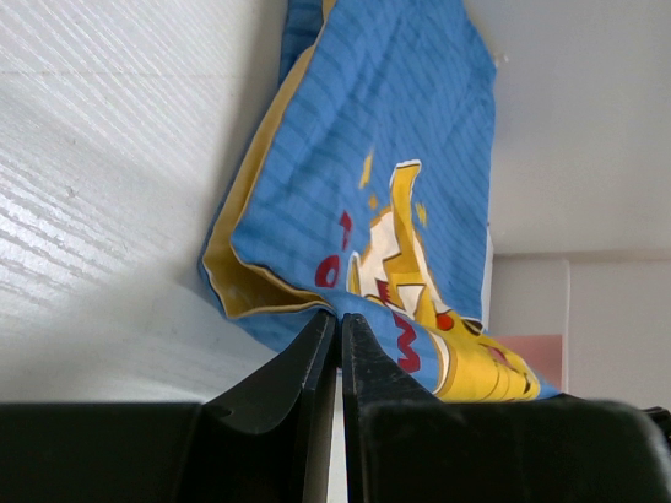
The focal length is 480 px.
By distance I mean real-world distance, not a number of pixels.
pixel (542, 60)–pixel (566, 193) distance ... 287 mm.
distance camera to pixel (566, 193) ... 727 mm.
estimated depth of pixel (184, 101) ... 158 mm.
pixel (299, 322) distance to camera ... 148 mm.
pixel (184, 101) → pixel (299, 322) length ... 80 mm.
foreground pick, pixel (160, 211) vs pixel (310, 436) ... Pixel (310, 436).
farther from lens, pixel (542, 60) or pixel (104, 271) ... Pixel (542, 60).
